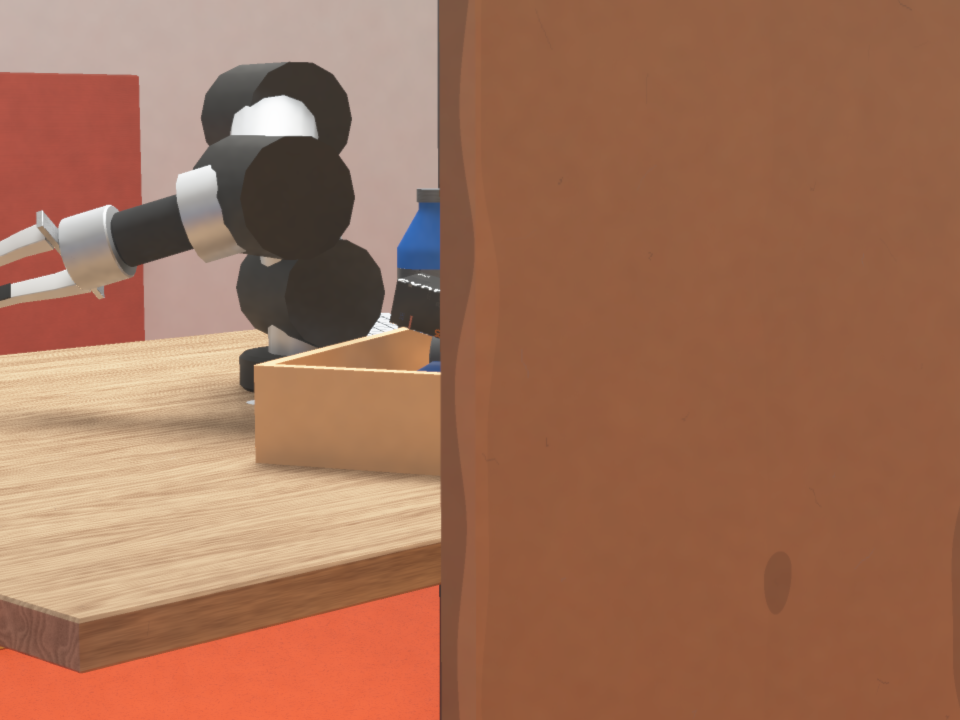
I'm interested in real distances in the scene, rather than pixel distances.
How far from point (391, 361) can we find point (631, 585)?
2.719 feet

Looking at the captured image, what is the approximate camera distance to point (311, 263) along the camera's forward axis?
1.798 m

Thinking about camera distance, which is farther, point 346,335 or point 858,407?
point 346,335

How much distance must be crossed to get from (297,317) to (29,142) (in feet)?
7.732

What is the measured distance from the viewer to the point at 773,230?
2.991 feet

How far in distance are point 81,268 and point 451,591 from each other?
937 mm

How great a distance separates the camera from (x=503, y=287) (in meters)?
0.778

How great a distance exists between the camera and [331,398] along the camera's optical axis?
1.429 metres

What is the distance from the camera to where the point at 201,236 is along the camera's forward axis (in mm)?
1625

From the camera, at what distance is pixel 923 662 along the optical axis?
3.443ft

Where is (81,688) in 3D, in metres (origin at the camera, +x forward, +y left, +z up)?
(3.170, 0.660, -0.544)

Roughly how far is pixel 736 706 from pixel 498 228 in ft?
0.955

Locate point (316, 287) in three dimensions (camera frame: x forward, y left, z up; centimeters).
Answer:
(180.3, 15.4, 6.8)

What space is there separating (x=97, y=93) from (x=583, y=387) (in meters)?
3.440

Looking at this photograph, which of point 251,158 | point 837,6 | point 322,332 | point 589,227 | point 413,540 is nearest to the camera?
point 589,227

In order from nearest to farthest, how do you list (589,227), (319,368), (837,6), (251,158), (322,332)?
(589,227), (837,6), (319,368), (251,158), (322,332)

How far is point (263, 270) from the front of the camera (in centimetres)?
183.7

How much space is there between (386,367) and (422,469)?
0.855 ft

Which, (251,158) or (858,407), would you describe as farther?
(251,158)

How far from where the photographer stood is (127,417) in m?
1.683

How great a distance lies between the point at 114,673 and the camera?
10.681 feet

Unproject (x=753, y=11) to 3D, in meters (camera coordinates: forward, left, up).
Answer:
(0.885, -0.127, 0.161)
